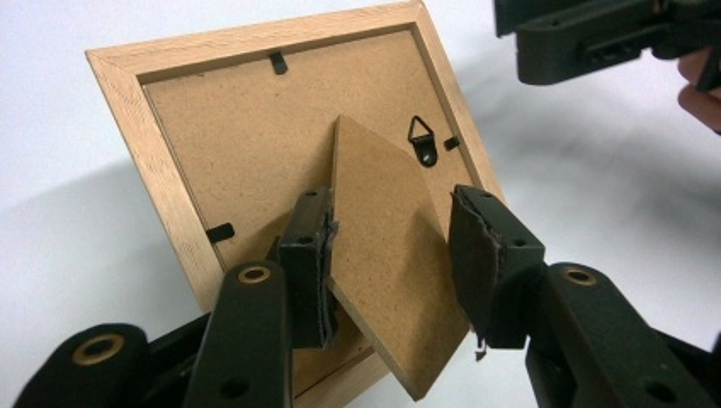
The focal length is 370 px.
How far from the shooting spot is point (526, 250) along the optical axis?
0.067 meters

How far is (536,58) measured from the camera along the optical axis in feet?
0.430

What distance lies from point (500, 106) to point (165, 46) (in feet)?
0.714

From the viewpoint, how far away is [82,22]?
20.9cm

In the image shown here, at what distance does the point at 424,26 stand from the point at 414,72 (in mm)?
19

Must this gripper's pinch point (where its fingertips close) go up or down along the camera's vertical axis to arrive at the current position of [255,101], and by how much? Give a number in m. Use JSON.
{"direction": "up", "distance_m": 0.032}

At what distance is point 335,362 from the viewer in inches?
4.11

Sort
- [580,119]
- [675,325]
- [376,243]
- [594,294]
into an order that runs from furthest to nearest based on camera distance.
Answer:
[580,119] > [675,325] > [376,243] > [594,294]

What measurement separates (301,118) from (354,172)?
1.13 inches

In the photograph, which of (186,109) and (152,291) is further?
(152,291)

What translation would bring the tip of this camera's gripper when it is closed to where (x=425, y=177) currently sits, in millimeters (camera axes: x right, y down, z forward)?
(14, -12, 23)

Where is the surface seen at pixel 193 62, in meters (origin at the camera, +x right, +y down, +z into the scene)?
(-0.044, -0.037, 0.096)

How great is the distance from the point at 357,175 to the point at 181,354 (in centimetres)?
5.6

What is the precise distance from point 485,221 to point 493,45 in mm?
266

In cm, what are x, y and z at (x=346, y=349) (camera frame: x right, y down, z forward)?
(-0.4, 4.2, 10.6)

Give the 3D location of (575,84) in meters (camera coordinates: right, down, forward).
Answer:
(0.170, -0.095, 0.290)

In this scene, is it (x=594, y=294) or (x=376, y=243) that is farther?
(x=376, y=243)

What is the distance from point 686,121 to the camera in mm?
297

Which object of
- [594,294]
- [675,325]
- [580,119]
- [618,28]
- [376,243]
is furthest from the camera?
[580,119]

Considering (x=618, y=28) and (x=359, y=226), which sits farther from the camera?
(x=618, y=28)

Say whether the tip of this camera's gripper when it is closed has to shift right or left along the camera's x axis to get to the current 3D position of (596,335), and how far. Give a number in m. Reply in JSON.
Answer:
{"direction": "right", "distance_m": 0.024}

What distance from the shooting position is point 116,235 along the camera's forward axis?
5.87 inches

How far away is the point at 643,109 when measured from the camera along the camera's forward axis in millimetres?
293

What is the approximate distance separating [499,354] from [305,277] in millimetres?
124

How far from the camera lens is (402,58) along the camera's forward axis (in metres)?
0.142

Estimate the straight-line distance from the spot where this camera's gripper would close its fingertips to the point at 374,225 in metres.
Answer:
0.026

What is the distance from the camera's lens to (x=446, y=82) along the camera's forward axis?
5.73 inches
